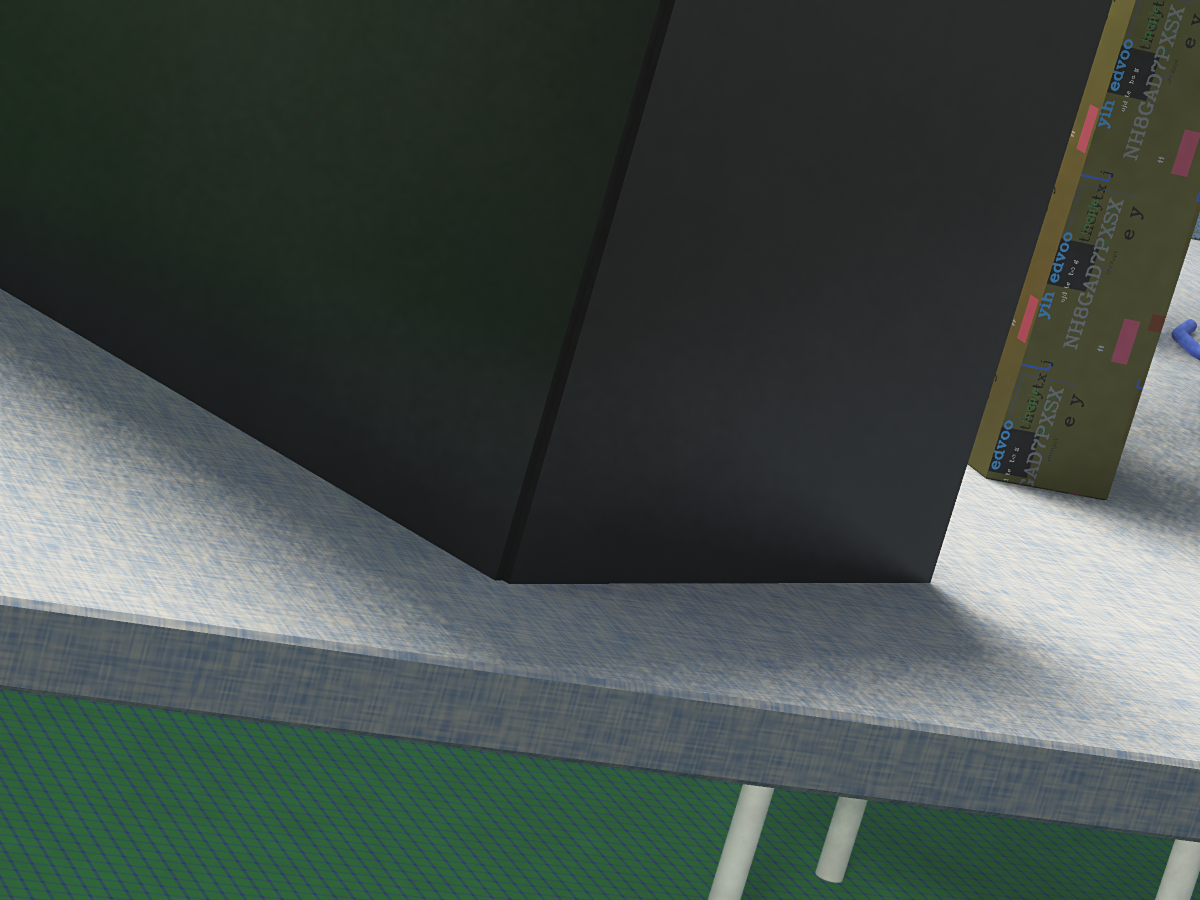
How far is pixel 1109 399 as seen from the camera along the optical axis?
1574mm

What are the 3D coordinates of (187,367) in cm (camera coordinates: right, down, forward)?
(-14.0, -2.8, 134.7)

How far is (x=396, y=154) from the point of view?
1276 mm

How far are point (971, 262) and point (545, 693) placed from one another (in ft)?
0.855

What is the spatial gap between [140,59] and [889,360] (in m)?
0.279

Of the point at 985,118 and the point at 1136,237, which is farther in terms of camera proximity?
the point at 1136,237

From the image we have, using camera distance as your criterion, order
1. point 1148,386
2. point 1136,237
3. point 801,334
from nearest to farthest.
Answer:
1. point 801,334
2. point 1136,237
3. point 1148,386

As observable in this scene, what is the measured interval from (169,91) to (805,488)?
25.7cm

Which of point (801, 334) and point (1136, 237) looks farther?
point (1136, 237)

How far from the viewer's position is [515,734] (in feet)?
3.823

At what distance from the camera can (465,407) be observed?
1251 millimetres

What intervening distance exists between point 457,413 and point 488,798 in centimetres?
264.8

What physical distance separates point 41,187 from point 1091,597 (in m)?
0.403

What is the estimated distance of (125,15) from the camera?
1375 mm

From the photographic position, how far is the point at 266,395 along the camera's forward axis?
1.318 metres

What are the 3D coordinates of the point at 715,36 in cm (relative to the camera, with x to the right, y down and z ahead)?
(3.5, -12.6, 121.3)

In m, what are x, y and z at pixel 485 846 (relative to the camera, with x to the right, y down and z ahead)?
(-0.108, 0.374, 3.745)

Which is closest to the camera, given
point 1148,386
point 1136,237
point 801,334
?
point 801,334

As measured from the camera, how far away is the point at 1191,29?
153.2cm

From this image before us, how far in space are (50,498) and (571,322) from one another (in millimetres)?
168

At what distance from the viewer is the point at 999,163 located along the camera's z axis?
4.357 feet

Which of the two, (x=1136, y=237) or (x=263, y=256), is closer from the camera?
(x=263, y=256)

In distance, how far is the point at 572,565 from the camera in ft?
4.125
